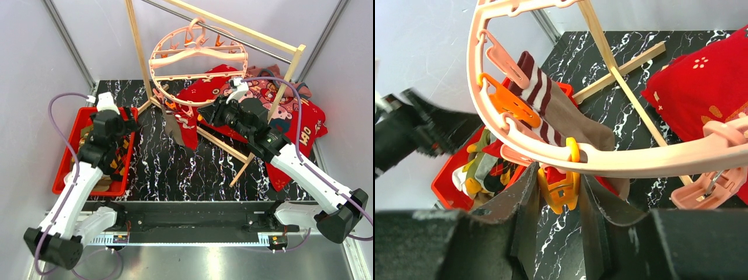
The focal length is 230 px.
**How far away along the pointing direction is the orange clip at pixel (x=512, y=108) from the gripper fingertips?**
5.1 cm

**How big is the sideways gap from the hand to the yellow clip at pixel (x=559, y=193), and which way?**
Left by 0.1 cm

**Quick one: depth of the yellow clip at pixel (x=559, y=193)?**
13.9 cm

